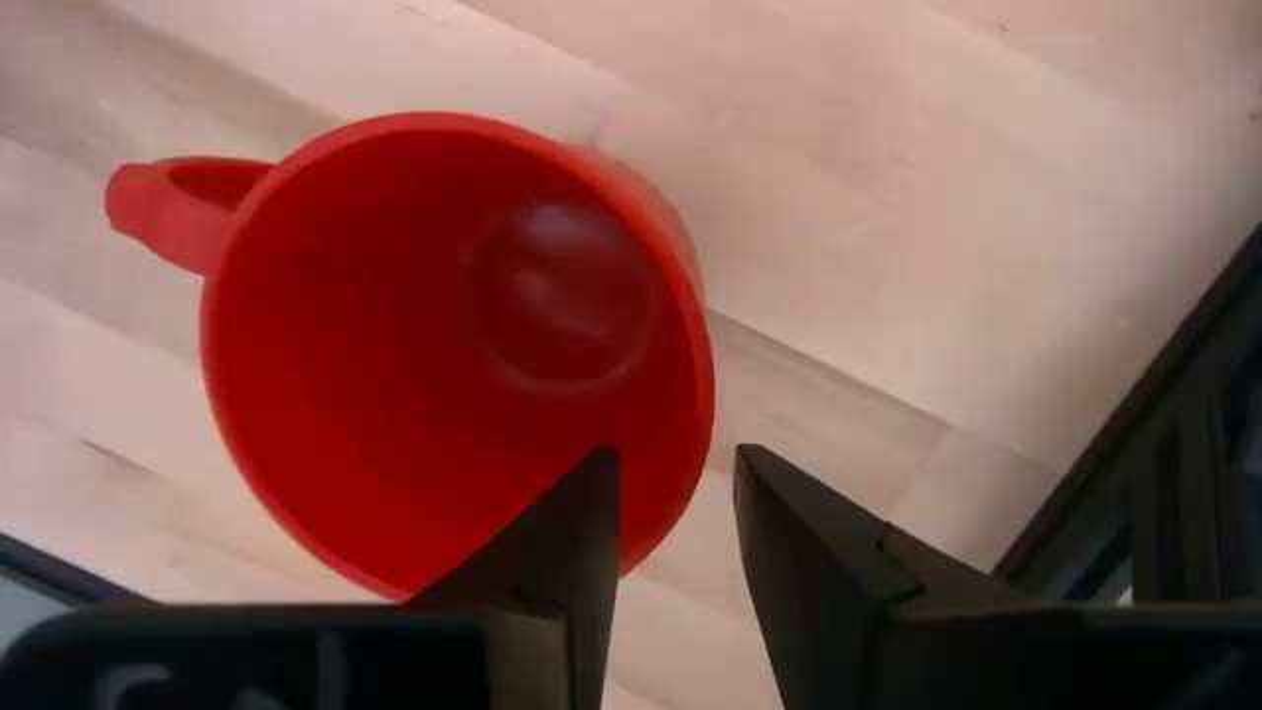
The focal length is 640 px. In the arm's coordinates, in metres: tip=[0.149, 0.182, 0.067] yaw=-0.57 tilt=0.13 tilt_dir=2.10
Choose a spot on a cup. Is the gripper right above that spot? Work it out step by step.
Cup: at (454, 318)
Where the gripper would land: (696, 335)
Error right in the image ≈ -0.065 m
Error up in the image ≈ 0.009 m
Image right, in the arm's axes = (cos(yaw), sin(yaw)) = (cos(-0.57), sin(-0.57)) = (0.842, -0.540)
Image up, in the arm's axes = (-sin(yaw), cos(yaw)) = (0.540, 0.842)
Move = error right × image right + error up × image up = -0.065 × (0.842, -0.540) + 0.009 × (0.540, 0.842) = (-0.050, 0.043) m
Goal = tip + move = (0.149, 0.182) + (-0.050, 0.043) = (0.099, 0.225) m
Distance to move = √((-0.050)² + 0.043²) = 0.066 m
Lined up (within 0.02 m)? 0.066 ≥ 0.02, so no
